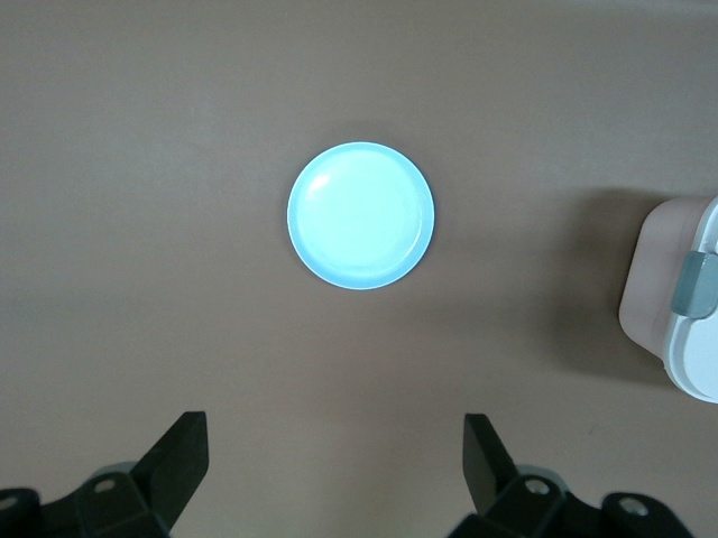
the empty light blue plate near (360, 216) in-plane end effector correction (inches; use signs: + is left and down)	-0.3, -4.0
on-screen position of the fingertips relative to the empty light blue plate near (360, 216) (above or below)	below
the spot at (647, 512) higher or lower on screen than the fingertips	lower
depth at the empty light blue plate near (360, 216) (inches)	22.3
